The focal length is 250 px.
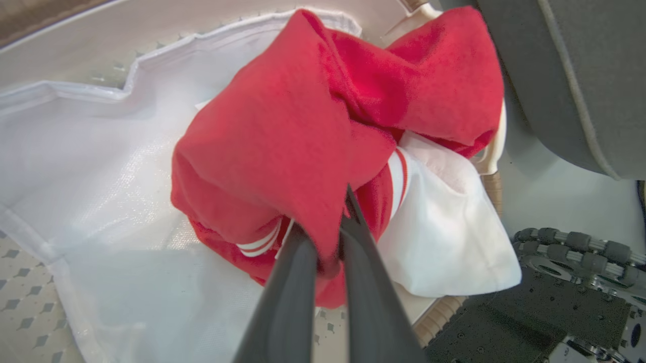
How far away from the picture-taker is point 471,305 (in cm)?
32.7

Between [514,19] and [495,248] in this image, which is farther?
[514,19]

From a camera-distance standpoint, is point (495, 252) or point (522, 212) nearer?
point (495, 252)

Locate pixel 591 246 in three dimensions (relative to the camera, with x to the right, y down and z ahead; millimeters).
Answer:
(310, 86, 268)

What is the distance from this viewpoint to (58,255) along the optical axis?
14.5 cm

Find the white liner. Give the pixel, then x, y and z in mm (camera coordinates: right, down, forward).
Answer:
[96, 167], at (-150, -3, 156)

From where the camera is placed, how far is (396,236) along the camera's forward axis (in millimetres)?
157

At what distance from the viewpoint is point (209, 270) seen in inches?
7.03

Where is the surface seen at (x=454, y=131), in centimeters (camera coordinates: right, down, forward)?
(7.2, -2.3, 13.5)

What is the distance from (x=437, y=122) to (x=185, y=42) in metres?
0.152

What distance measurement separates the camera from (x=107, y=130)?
0.492 feet

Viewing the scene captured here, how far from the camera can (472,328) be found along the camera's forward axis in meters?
0.298

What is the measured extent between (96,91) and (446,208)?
8.40 inches

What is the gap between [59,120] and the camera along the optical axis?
12.4 centimetres

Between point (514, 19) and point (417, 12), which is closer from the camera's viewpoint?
point (417, 12)

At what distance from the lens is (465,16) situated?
11.9 cm

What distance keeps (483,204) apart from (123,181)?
0.815 ft

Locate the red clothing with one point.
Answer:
(298, 135)

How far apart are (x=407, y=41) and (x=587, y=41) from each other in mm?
253
